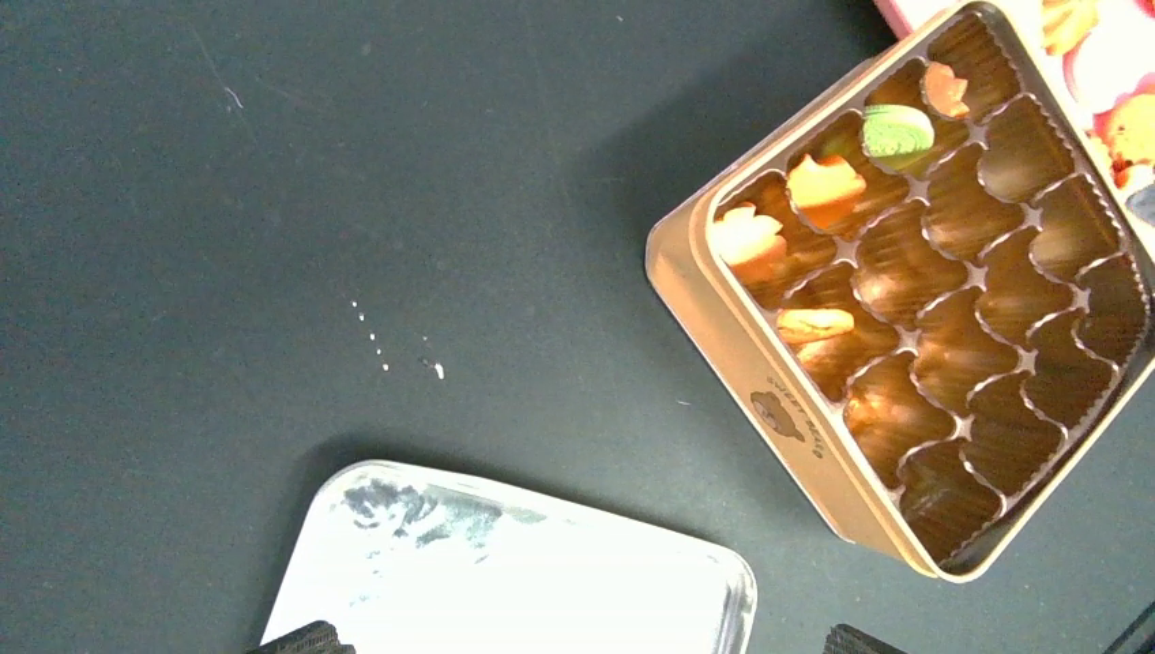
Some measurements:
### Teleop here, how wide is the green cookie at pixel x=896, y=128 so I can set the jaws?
1.9 centimetres

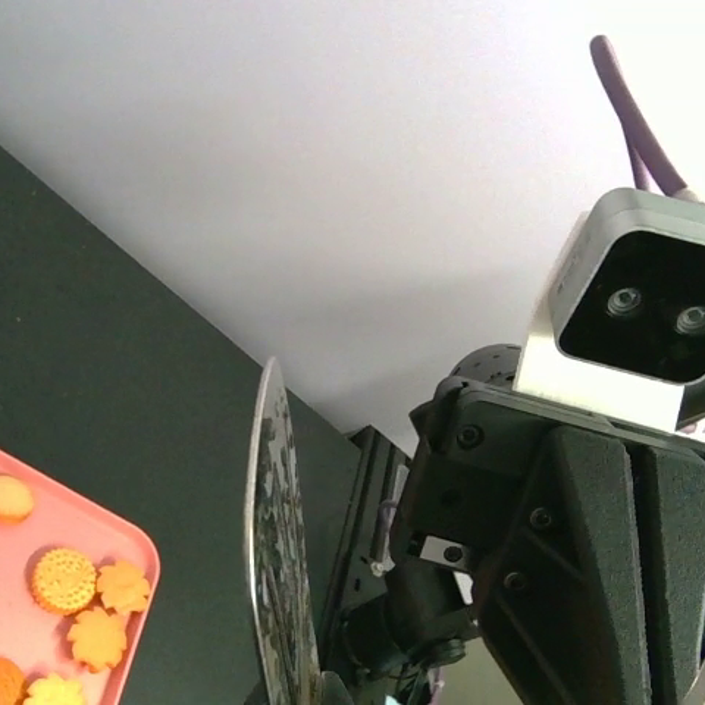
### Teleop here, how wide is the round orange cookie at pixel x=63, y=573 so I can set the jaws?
4.4 centimetres

